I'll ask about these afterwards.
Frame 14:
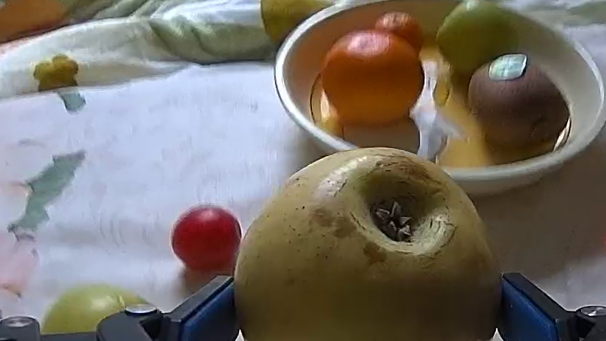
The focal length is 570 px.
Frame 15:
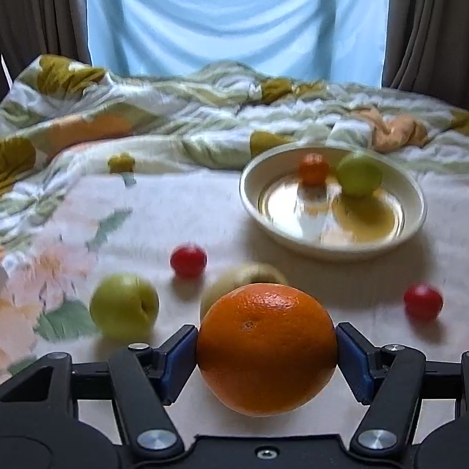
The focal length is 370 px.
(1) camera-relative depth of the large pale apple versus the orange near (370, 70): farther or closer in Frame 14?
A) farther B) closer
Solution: B) closer
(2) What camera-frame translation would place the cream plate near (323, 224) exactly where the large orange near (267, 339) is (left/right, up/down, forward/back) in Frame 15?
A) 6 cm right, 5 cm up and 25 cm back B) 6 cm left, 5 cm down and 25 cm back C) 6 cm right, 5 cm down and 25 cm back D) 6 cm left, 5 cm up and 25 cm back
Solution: B) 6 cm left, 5 cm down and 25 cm back
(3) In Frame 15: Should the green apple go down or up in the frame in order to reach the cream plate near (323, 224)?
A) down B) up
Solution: B) up
